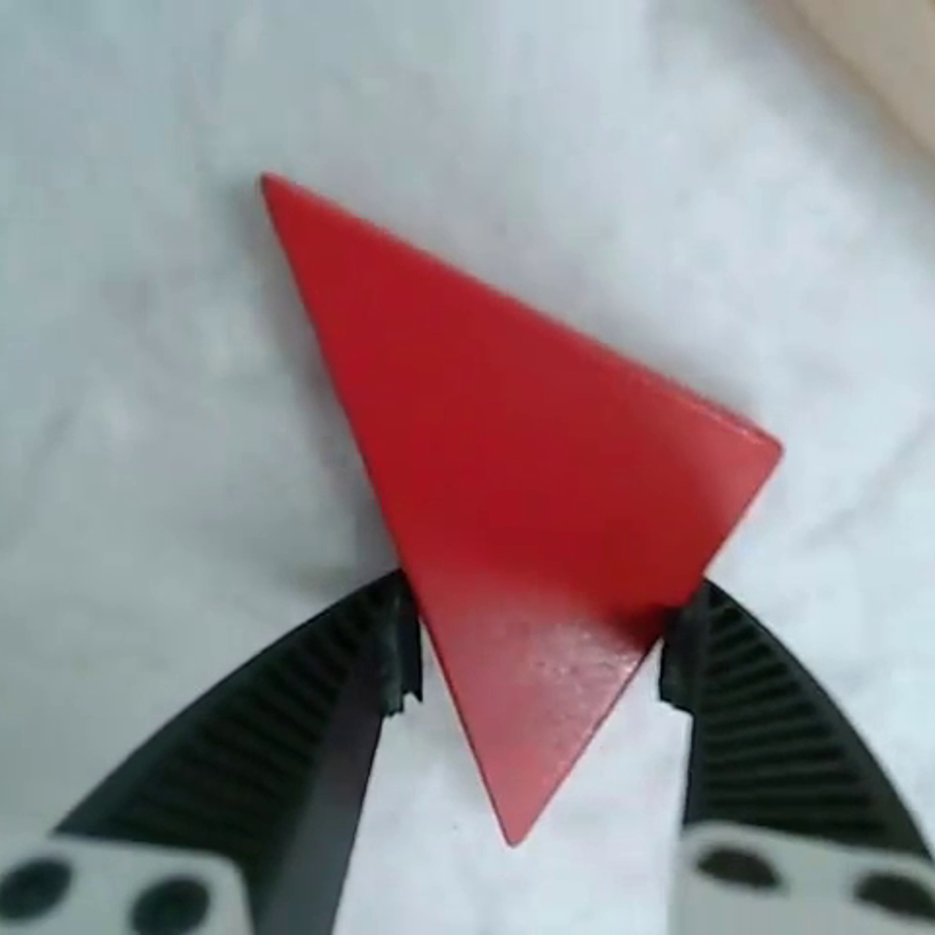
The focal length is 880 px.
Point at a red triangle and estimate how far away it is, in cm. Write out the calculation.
Position in the image: (563, 491)
Opposite edges: (384, 512), (692, 396)
Apparent size = √((692 - 384)² + (512 - 396)²) = 329 px
Physical size ≈ 4.4 cm
Depth = focal length · physical size / apparent size = 880 · 4.4 / 329 = 11.8 cm
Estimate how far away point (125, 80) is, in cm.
10.8
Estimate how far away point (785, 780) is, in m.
0.088
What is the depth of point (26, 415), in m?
0.124
